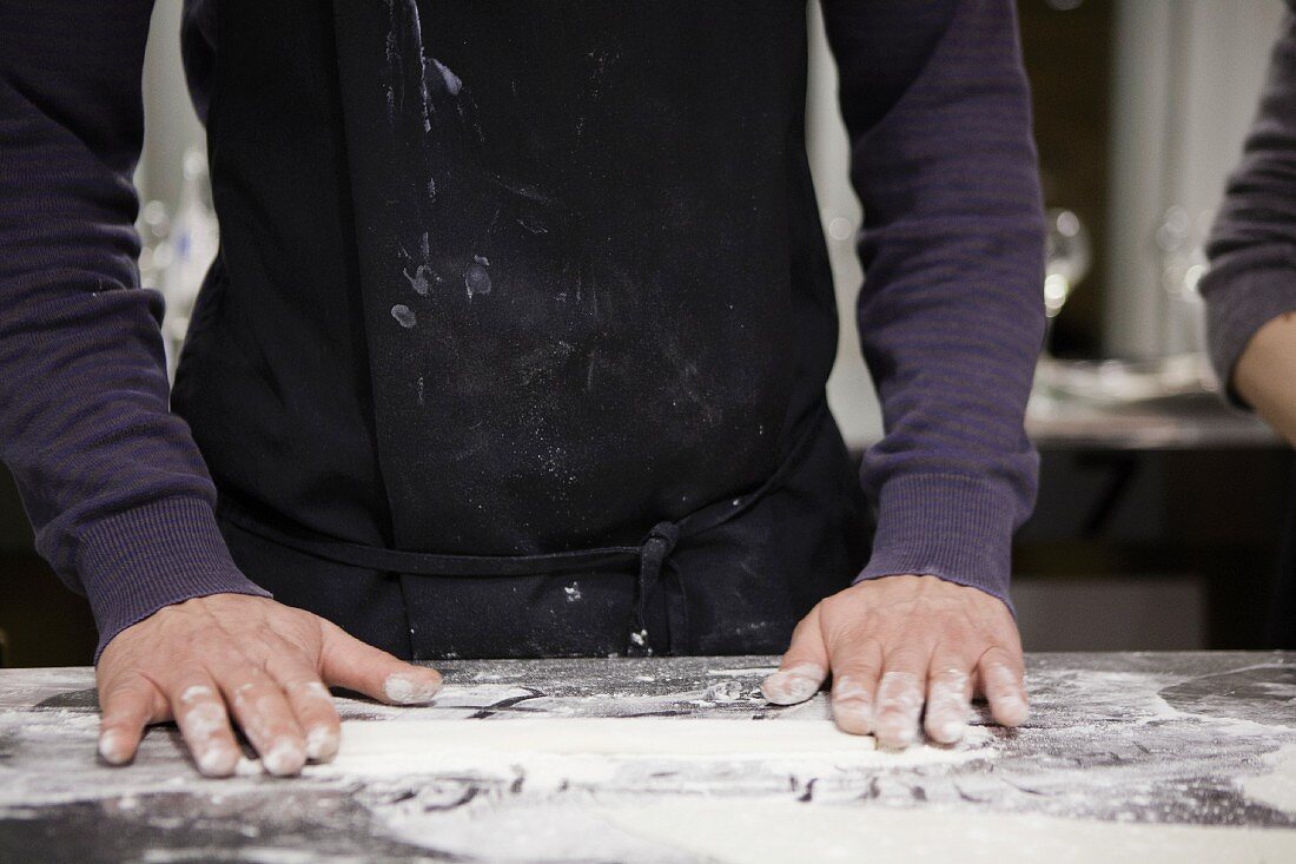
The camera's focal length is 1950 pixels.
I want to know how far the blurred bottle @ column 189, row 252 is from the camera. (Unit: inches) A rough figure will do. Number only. 82
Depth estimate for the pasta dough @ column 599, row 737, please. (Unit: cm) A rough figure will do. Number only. 94
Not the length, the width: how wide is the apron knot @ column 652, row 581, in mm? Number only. 25
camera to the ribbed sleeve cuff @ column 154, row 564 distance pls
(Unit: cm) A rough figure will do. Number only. 100
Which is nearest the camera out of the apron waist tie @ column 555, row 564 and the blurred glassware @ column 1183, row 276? apron waist tie
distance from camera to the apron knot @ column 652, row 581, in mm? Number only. 1092
